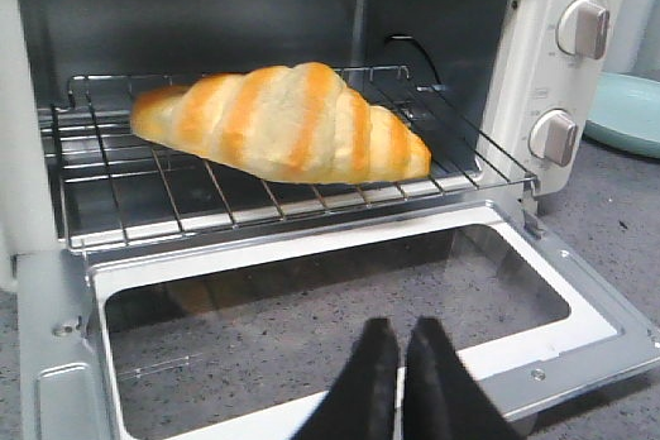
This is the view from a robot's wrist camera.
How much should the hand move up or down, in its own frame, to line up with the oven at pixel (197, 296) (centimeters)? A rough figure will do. Move the gripper 11 cm down.
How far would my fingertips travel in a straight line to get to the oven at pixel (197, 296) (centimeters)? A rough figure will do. About 27 cm from the oven at pixel (197, 296).
